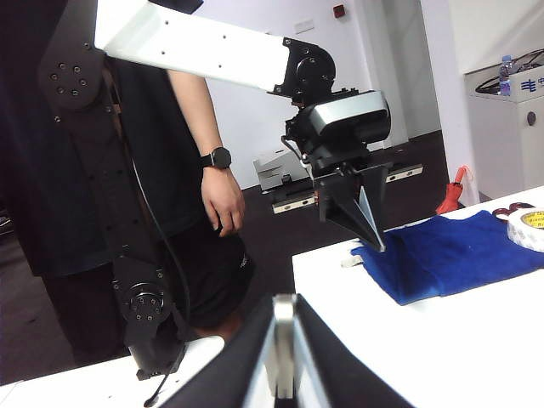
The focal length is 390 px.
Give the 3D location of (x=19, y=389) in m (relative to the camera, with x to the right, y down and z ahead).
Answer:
(-0.403, 0.292, 0.601)

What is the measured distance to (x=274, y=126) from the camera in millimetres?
3715

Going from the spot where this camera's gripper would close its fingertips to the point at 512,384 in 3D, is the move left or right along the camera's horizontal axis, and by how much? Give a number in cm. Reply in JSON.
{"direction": "right", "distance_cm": 23.6}

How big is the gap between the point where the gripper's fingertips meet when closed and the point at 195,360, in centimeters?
49.0

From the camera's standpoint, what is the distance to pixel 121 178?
0.44 meters

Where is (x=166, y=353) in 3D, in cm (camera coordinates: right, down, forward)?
(-14.6, 19.8, 51.1)

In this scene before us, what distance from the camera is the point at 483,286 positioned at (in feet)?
1.70

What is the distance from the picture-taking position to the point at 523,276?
511mm

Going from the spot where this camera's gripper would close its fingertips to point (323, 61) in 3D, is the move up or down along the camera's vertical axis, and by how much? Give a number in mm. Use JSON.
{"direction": "up", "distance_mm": 188}

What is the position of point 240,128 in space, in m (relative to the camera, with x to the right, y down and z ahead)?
(-0.347, -0.719, 3.735)

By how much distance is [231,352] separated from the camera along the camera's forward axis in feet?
0.25

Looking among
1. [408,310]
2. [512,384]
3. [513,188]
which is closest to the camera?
[512,384]

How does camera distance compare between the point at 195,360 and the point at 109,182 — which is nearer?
the point at 109,182

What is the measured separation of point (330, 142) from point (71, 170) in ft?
1.55

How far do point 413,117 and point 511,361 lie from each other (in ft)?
11.98

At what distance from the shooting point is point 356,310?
554 millimetres

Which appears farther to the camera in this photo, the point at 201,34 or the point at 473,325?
the point at 473,325

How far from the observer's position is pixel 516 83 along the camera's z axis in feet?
5.28

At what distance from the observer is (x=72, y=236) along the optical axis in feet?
2.20

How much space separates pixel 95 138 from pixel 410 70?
365.3cm

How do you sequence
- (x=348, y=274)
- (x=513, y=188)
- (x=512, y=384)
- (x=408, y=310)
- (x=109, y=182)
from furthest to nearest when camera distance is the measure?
(x=513, y=188)
(x=348, y=274)
(x=408, y=310)
(x=109, y=182)
(x=512, y=384)

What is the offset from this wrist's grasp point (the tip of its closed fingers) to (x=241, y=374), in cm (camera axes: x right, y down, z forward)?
(0.2, -0.6, -2.4)

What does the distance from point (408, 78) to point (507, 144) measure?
1999 millimetres

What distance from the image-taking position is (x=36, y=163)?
615mm

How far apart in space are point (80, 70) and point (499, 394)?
20.33 inches

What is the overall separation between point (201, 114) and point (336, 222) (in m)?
0.46

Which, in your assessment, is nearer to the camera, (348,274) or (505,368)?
(505,368)
